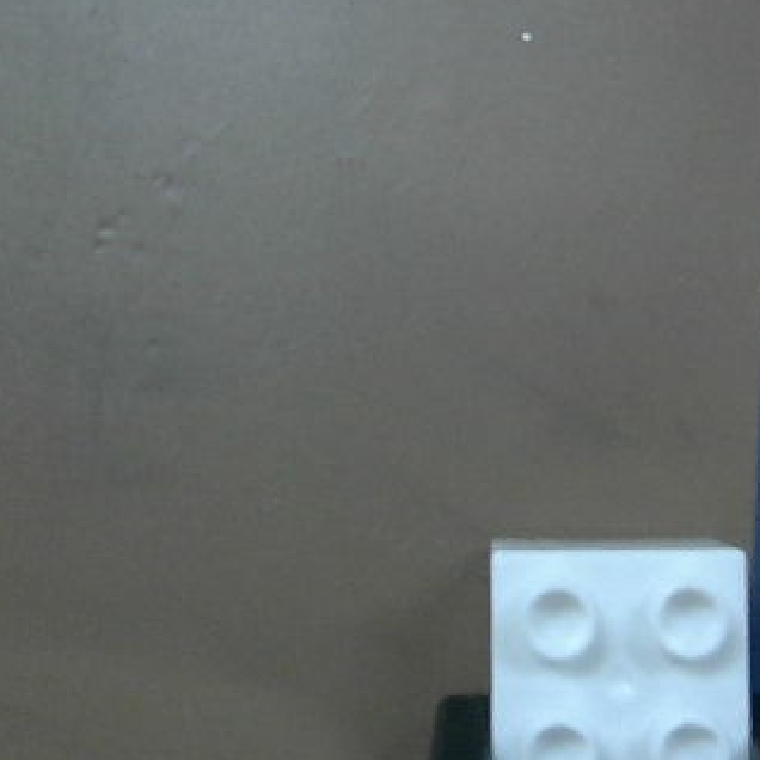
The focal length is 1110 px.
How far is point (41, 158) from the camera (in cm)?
16.6
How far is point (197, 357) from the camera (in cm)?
16.2
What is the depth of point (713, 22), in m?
0.163
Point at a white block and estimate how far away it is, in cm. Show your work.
Location: (617, 701)
Endpoints: (493, 677), (746, 677)
Size in the image = 746 − 493 = 253 px
Real size ≈ 3.2 cm
Distance from the camera = focal length × real size / size in the image = 1110 × 3.2 / 253 = 14.0 cm
